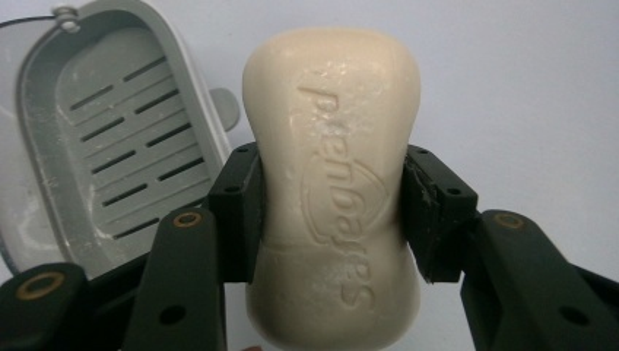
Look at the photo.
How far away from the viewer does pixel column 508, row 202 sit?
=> 19 cm
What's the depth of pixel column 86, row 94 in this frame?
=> 15 cm
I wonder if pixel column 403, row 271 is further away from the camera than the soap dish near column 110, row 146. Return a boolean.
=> false
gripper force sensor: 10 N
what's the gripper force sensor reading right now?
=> it reads 10 N
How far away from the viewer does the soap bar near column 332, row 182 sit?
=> 8 cm
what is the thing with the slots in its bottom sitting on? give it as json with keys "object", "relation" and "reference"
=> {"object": "slotted dish", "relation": "on", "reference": "plain pale surface"}
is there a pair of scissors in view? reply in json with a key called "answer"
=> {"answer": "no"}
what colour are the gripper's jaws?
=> the gripper's jaws are black.
